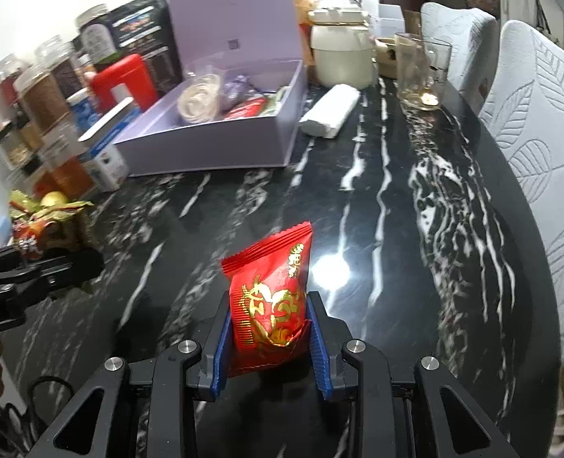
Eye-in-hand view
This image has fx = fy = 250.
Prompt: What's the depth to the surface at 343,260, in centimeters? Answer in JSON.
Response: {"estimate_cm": 17.5}

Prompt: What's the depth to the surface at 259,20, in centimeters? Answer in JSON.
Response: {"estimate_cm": 30.0}

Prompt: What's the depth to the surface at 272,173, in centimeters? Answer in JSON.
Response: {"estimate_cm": 24.8}

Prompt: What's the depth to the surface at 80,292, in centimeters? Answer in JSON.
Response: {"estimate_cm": 19.0}

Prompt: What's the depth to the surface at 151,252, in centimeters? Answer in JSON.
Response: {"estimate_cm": 20.8}

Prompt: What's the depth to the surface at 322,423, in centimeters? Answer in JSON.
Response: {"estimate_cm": 10.9}

